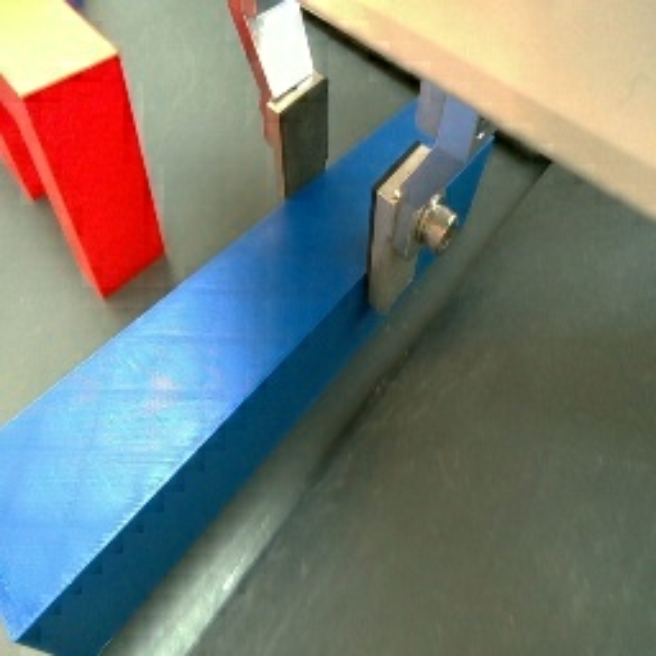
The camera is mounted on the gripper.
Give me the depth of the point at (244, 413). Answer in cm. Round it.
Approximately 11 cm.

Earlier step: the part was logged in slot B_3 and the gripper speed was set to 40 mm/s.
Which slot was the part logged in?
The part was logged in slot B_3.

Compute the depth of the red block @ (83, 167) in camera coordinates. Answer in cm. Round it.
Around 13 cm.

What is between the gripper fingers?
A long blue block.

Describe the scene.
A long blue block lies diagonally across a dark grey surface, with metal gripper fingers on either side of it. A red object with a paler top stands at the upper left. A beige, flat-looking object fills the upper right corner.

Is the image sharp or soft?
Somewhat soft and low-resolution.

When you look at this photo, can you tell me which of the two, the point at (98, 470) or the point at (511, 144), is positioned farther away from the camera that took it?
The point at (511, 144), I'd say.

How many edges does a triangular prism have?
Nine edges.

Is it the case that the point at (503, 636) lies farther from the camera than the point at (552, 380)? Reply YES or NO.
NO

